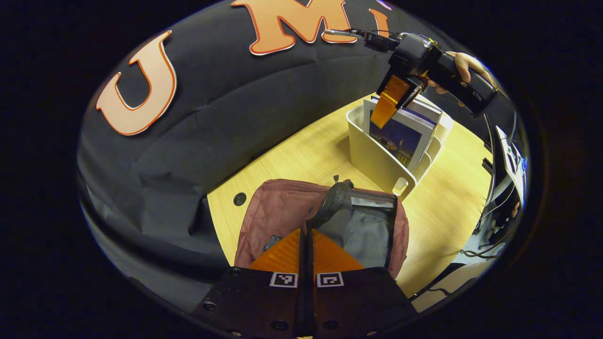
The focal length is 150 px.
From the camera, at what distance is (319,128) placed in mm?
646

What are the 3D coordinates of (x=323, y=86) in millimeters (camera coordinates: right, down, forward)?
(85, -367, 468)

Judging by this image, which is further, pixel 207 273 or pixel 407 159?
pixel 207 273

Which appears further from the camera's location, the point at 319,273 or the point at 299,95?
the point at 299,95

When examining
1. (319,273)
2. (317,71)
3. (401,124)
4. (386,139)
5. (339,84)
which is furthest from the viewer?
(339,84)

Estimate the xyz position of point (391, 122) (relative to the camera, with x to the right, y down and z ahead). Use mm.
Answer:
(196, -126, 268)

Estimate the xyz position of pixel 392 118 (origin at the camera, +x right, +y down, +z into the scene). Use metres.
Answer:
(0.193, -0.133, 0.257)

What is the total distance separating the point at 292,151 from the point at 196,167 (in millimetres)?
381

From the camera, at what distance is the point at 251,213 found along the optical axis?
36.7 cm

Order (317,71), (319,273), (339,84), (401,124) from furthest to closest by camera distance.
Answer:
(339,84), (317,71), (401,124), (319,273)

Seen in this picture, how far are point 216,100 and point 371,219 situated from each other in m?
0.525

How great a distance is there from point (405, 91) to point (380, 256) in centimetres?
37.0

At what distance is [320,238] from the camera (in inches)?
4.80

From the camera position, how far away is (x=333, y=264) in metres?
0.083

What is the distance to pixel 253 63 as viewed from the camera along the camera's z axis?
274mm

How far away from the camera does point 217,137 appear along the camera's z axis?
16.02 inches

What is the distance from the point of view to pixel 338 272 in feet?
0.229

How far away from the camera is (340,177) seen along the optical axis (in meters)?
0.482

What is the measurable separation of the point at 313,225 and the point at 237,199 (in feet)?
1.547

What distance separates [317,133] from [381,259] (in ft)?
1.902

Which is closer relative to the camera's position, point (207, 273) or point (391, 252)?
point (391, 252)

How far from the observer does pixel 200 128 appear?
34.6cm

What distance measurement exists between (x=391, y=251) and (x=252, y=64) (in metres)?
0.628
